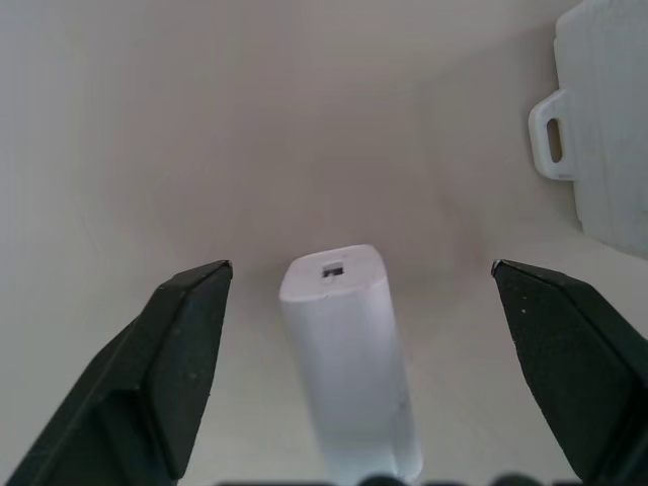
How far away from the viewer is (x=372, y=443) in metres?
0.09

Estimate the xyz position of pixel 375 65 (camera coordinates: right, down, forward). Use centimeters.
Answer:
(1.3, -4.7, 10.4)

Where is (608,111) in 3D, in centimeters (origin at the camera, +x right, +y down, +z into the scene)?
(6.2, -2.9, 8.7)

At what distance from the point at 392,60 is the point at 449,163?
0.03m

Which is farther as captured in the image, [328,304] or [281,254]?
[281,254]

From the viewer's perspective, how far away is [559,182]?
10.8 cm

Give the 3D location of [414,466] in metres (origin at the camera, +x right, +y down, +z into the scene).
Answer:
(0.021, 0.051, 0.092)

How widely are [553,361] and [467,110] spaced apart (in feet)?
0.21

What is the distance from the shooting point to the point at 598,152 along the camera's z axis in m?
0.09

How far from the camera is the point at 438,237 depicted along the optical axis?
0.369 ft

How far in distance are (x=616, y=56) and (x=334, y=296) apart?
76 mm

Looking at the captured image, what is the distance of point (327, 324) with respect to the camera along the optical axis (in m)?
0.09

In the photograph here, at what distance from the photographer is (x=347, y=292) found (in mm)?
85

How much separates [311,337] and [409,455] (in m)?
0.04

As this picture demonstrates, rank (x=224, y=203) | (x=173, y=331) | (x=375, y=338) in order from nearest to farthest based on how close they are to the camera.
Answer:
(x=173, y=331), (x=375, y=338), (x=224, y=203)

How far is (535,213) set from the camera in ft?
0.36

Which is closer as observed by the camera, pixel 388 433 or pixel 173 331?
pixel 173 331

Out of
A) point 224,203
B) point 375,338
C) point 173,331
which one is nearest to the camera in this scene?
point 173,331

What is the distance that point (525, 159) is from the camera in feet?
0.35

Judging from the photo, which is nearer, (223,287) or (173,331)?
(173,331)

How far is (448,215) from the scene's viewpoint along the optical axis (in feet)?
0.36

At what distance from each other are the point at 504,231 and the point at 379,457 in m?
0.07

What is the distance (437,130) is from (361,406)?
73 mm
